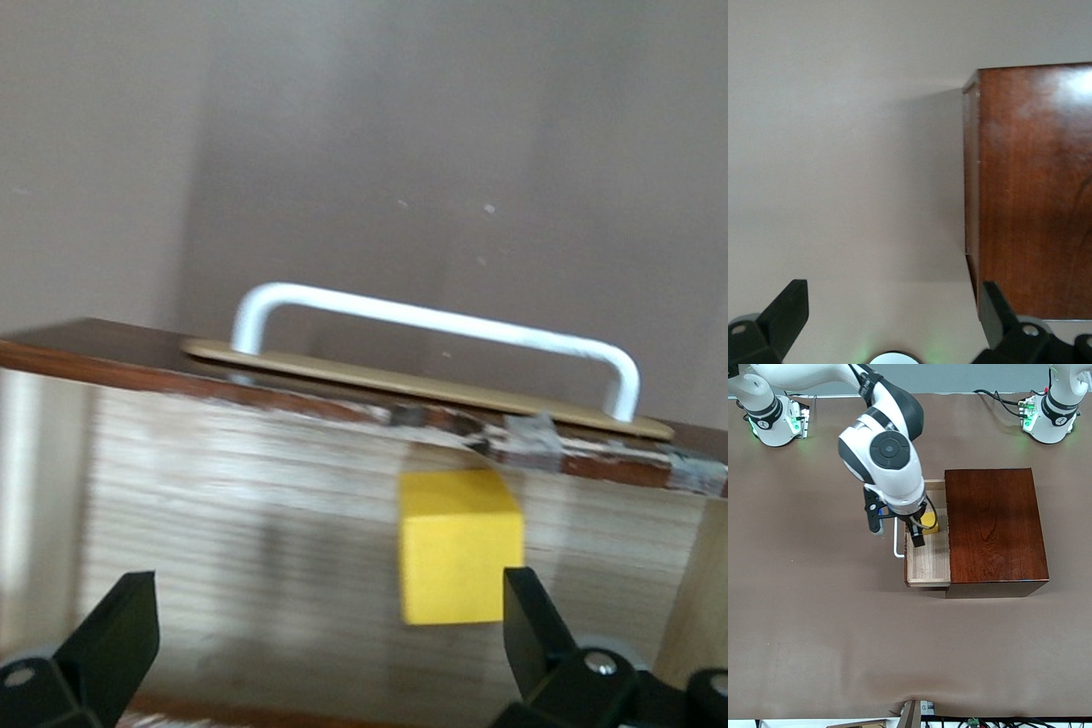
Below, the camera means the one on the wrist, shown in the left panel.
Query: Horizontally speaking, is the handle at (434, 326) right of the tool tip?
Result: Yes
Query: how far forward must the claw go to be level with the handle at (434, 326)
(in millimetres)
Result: 73 mm
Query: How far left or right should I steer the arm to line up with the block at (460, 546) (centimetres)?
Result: Right 4.6 cm
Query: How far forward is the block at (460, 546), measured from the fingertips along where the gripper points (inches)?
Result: 2.4 in
